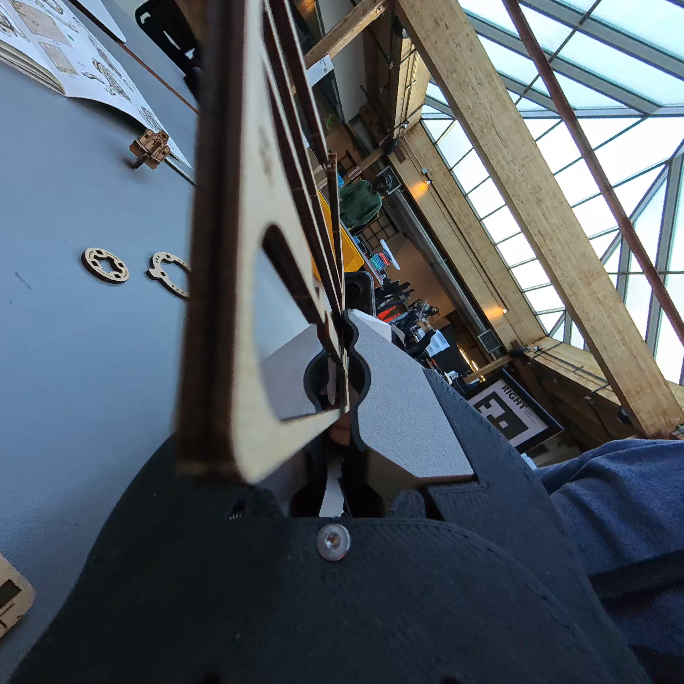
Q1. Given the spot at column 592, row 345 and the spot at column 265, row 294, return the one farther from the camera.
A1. The spot at column 592, row 345 sits farther back.

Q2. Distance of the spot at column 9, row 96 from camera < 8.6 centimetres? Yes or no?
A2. no

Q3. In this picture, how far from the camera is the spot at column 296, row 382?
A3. It's roughly 9.0 centimetres from the lens.

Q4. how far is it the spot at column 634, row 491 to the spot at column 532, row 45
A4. 525.4 centimetres or so.

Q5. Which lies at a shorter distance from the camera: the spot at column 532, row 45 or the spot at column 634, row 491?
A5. That would be the spot at column 634, row 491.

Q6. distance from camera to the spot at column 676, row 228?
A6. That's 465.9 centimetres.

